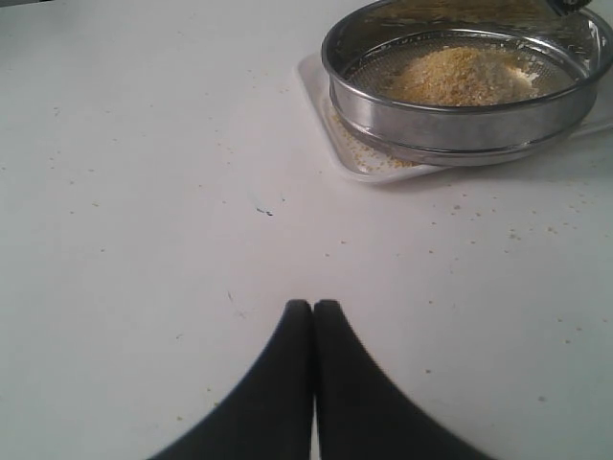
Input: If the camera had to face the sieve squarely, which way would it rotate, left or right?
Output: right
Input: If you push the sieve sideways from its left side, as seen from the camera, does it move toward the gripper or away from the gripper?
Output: away from the gripper
